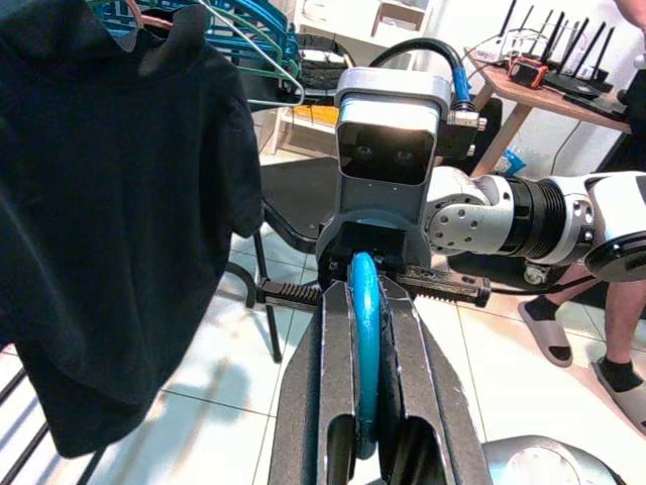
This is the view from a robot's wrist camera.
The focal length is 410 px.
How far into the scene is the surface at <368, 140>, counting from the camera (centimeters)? Relative to the camera, the surface at <368, 140> sits at a depth of 17.9 cm.
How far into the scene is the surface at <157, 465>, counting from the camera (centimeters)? Relative to the camera, the surface at <157, 465> sits at a depth of 80.8 cm.
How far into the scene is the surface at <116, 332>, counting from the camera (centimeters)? Relative to the camera, the surface at <116, 332> sits at a depth of 51.7 cm.
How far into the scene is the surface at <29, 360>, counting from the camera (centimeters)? Relative to the camera, the surface at <29, 360> sits at a depth of 47.0 cm.
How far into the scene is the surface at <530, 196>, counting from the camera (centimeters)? Relative to the camera, the surface at <530, 196> sits at a depth of 28.7 cm.
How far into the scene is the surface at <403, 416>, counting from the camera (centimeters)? Relative to the camera, the surface at <403, 416> sits at a depth of 6.7 cm.
